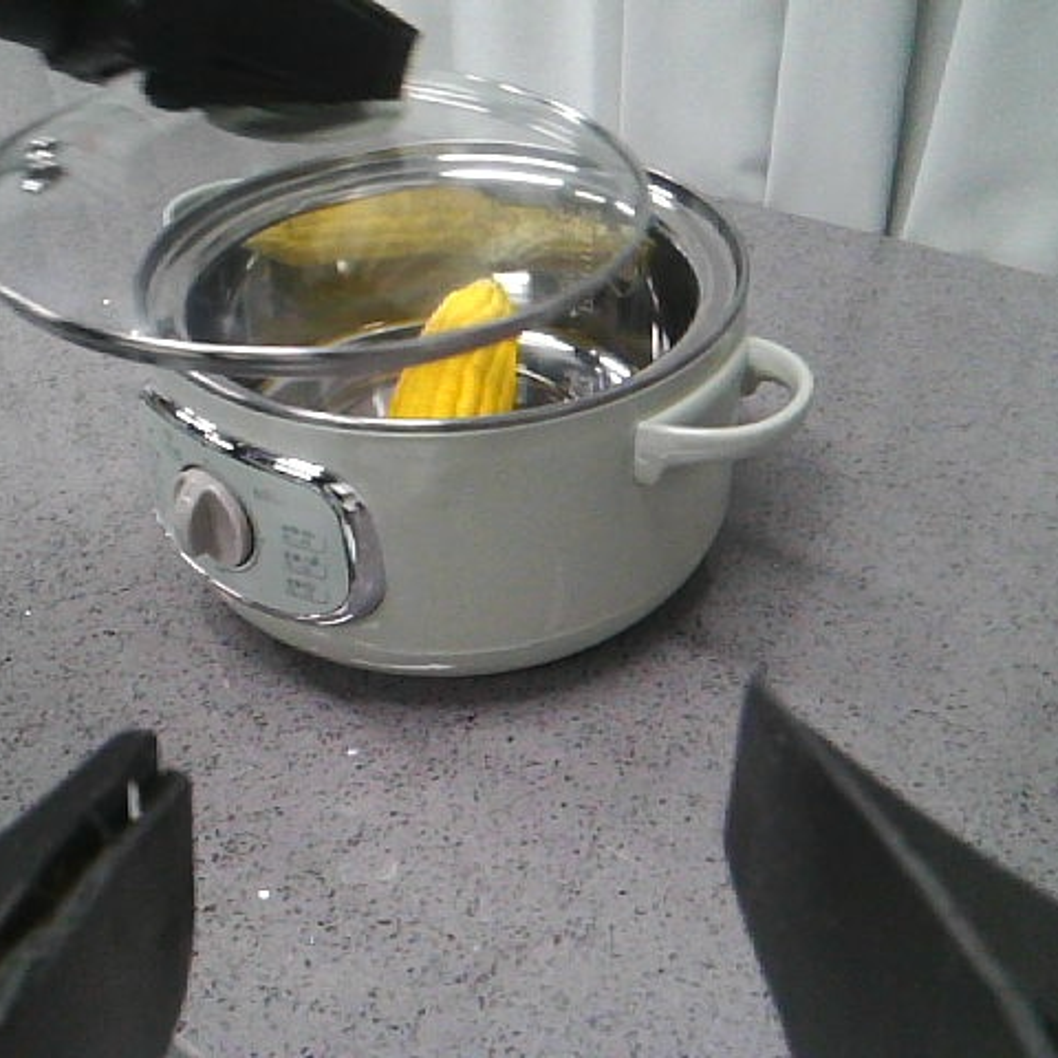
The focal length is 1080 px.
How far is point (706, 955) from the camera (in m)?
0.343
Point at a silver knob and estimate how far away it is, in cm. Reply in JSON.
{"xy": [210, 523], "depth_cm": 38.3}
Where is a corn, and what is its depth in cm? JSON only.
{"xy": [470, 384], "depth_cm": 43.4}
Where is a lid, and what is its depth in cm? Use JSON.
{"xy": [225, 232], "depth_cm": 46.5}
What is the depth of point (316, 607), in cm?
38.3
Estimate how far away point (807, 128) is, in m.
0.707
